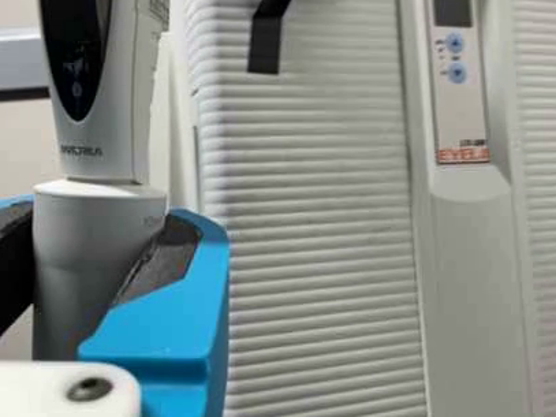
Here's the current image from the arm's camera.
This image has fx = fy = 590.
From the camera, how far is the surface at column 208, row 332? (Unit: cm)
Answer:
8.1 cm.
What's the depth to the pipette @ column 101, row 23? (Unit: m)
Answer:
0.112 m.
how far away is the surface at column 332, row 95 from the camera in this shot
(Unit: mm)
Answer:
355 mm.
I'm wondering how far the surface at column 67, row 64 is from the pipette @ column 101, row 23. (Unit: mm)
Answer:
10 mm.
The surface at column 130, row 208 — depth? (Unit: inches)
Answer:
4.5 in.
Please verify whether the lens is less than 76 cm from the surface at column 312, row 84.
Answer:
Yep.
